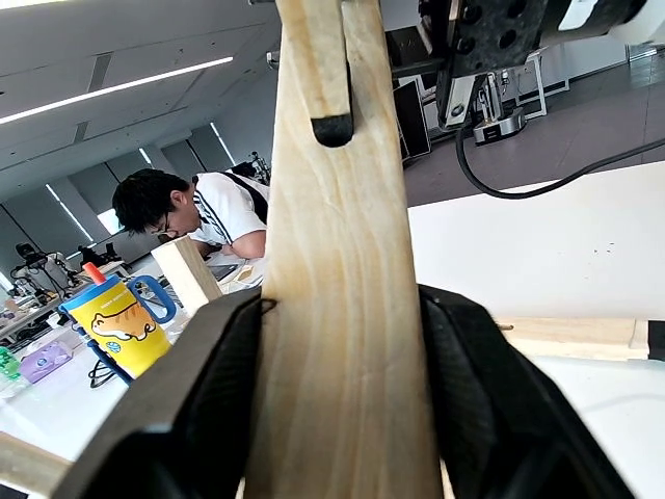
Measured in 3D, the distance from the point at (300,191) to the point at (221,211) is 100.8 centimeters.
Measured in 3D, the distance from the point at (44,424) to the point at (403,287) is 90.5 centimeters.
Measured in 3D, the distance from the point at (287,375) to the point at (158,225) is 118.2 centimeters.
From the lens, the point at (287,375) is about 7.2 centimeters away.
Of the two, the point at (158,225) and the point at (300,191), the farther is the point at (158,225).
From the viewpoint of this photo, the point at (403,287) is 7.7 centimeters away.
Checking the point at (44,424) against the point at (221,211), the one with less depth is the point at (44,424).
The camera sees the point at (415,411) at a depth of 6.7 centimeters.
